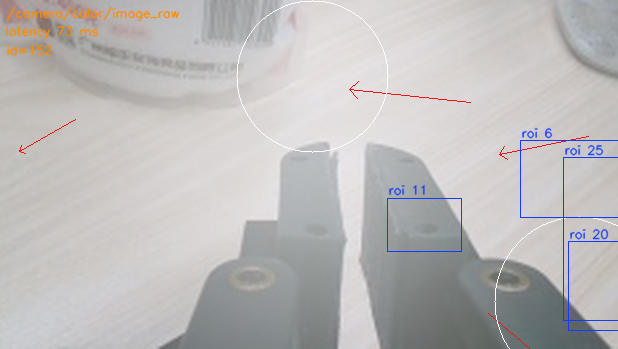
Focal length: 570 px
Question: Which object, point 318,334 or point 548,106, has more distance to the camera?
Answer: Point 548,106

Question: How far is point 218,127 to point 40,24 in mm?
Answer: 73 mm

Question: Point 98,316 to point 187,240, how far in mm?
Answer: 37 mm

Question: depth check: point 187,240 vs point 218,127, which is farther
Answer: Point 218,127

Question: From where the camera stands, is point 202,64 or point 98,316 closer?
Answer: Point 98,316

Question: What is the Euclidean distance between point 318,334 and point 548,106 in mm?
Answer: 225 mm

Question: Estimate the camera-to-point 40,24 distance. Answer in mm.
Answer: 207 mm

